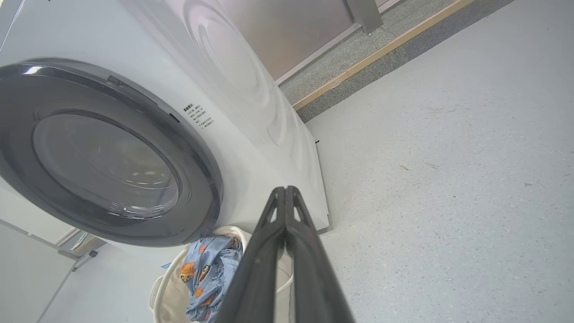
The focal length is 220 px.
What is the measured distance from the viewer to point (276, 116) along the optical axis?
63.0cm

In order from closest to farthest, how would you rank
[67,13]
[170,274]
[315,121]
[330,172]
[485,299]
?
[67,13] → [485,299] → [170,274] → [330,172] → [315,121]

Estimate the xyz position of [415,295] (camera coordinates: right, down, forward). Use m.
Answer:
(0.258, 0.265, 0.420)

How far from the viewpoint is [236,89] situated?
0.481 meters

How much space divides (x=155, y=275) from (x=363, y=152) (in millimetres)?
1115

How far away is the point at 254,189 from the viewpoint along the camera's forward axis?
512 mm

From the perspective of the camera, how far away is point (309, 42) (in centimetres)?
121.8

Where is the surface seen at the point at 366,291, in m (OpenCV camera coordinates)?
(0.181, 0.289, 0.476)

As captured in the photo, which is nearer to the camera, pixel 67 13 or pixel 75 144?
pixel 67 13

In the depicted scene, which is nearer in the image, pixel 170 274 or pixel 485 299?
pixel 485 299

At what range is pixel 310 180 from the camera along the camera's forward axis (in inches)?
24.90

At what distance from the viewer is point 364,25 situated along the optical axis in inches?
42.77

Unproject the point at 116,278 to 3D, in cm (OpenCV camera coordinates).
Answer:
(-101.9, 71.5, 129.7)

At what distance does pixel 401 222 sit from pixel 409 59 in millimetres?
773

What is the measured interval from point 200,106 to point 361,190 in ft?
1.672

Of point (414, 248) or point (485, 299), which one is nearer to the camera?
point (485, 299)

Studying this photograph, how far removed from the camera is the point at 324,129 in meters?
1.001

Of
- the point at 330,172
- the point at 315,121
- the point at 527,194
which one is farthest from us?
the point at 315,121

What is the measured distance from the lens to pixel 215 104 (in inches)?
15.17

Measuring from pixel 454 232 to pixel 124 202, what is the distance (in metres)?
0.807

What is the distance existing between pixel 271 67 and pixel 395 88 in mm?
707

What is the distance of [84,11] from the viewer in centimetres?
29.3

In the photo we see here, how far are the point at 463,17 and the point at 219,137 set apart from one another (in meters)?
1.086
